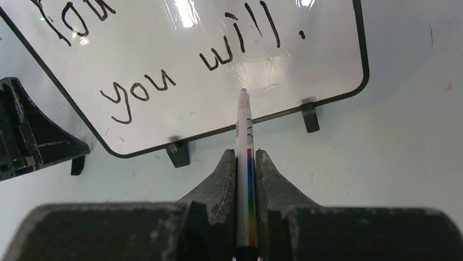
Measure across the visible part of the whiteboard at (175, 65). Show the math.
Real size ≈ 31.2 cm
Edge pixels: (41, 65), (367, 65)
Size in the image = 367 − 41 = 326 px
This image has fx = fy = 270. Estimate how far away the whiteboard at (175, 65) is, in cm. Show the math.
Depth = focal length × real size / size in the image = 270 × 31.2 / 326 = 25.8 cm
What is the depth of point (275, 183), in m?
0.095
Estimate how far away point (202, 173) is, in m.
0.314
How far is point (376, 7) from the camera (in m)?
0.304
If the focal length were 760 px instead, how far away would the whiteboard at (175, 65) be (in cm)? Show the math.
Depth = focal length × real size / size in the image = 760 × 31.2 / 326 = 72.7 cm
